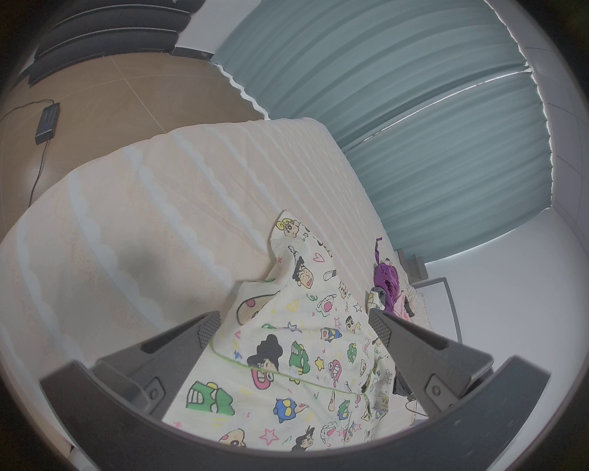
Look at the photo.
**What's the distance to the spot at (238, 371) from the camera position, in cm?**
Around 12.3 centimeters

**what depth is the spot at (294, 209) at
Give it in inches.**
Around 12.4 inches

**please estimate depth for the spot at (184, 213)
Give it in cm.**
Around 15.3 centimeters

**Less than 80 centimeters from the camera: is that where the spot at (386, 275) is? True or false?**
True

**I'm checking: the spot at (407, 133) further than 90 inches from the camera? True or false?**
False

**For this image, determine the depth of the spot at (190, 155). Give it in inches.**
Around 7.1 inches

